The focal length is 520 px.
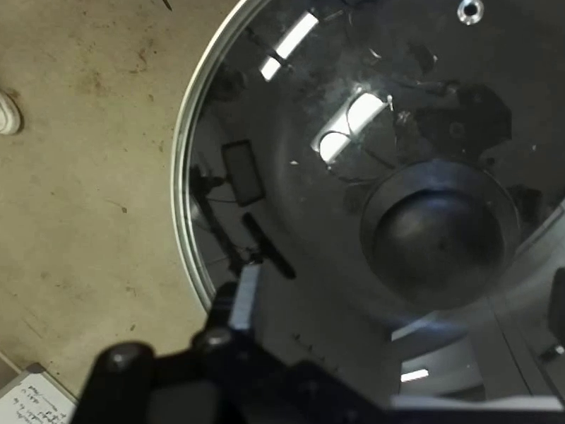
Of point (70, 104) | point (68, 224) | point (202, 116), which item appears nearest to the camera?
point (202, 116)

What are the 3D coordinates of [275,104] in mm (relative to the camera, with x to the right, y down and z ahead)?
(-4, -63, 307)

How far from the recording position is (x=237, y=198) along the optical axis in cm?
31.3

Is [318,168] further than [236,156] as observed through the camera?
Yes

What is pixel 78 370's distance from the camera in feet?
5.292

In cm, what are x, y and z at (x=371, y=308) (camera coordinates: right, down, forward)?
(5.9, 6.4, 34.2)

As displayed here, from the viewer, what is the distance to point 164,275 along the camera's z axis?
1.395 metres

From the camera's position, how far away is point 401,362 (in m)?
0.321

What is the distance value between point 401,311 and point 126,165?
1.108 m

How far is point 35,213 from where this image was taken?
147.0 cm

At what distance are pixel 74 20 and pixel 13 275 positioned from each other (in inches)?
30.60

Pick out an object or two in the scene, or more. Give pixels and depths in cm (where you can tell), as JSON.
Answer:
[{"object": "knob", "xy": [438, 246]}, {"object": "lid", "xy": [309, 232], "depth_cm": 34.4}]

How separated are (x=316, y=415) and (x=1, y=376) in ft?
6.083

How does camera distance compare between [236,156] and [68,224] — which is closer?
[236,156]

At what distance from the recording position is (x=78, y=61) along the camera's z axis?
4.196 feet

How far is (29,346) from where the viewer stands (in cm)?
164.4

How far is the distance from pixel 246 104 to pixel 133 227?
1.153 meters

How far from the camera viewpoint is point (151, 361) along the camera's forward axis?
108mm
